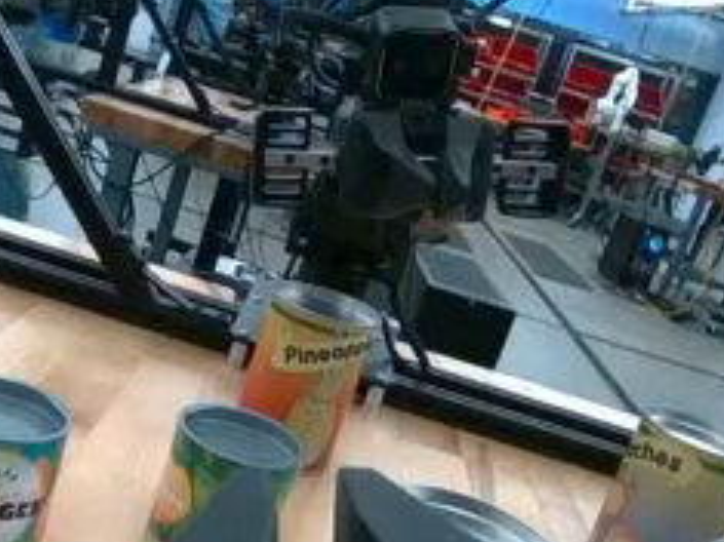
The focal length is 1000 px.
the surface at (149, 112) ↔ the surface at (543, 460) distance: 1.51 m
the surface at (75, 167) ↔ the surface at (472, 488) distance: 0.37 m
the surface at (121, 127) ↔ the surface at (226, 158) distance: 0.21 m
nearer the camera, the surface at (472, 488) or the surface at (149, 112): the surface at (472, 488)
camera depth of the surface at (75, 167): 0.73 m
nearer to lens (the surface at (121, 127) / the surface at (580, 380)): the surface at (121, 127)
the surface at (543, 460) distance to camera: 0.76 m
